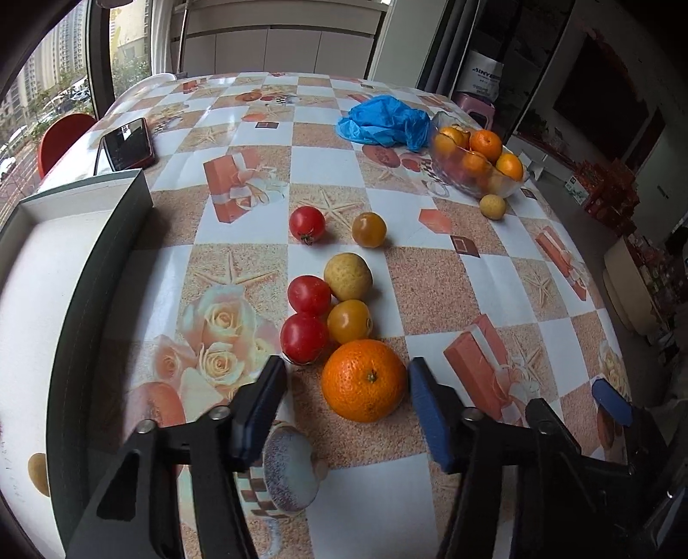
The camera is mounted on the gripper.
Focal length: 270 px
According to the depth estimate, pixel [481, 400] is 135 millimetres from the camera.
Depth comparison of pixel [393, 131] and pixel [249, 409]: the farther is pixel [393, 131].
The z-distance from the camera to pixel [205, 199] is 174 millimetres.
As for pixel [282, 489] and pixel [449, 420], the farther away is pixel [282, 489].
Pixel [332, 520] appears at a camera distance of 90 millimetres.
